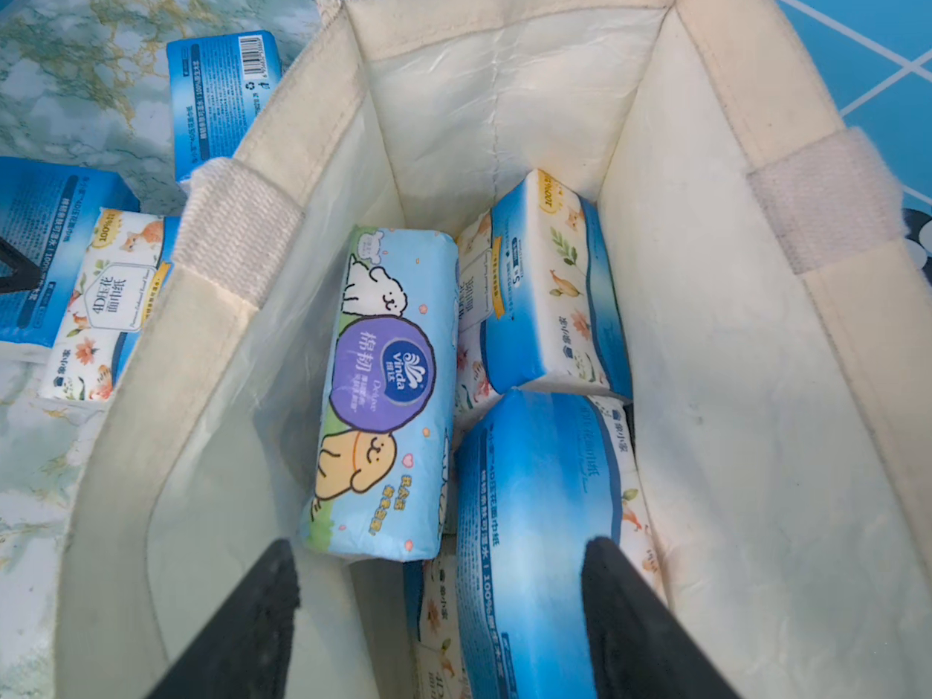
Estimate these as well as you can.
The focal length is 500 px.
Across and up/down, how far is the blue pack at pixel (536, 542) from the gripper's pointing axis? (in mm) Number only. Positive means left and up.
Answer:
(-41, -81)
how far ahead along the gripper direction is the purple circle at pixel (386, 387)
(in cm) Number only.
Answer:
8.6
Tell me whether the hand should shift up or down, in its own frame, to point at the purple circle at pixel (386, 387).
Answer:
down
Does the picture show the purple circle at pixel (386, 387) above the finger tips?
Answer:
yes
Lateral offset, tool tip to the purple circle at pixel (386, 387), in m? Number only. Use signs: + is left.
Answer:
0.017
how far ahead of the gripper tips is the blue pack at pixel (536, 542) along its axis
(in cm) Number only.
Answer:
6.8
